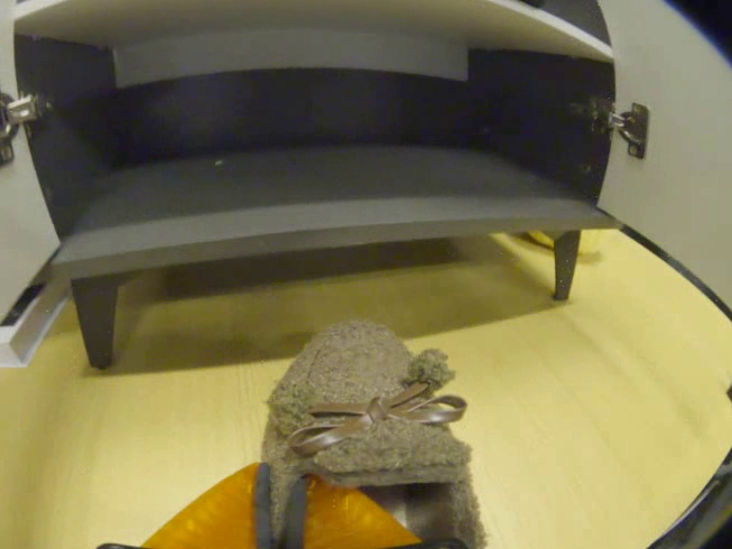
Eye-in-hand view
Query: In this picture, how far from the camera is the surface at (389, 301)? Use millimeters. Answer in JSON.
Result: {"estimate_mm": 312}
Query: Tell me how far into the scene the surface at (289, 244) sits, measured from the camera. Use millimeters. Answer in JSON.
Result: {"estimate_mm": 192}
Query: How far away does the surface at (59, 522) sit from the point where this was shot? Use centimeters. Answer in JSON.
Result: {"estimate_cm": 9.8}
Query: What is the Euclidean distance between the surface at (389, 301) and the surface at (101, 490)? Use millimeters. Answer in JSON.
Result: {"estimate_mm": 273}
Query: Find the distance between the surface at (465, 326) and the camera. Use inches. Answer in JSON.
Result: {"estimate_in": 11.8}
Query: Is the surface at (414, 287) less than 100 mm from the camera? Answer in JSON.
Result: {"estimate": false}
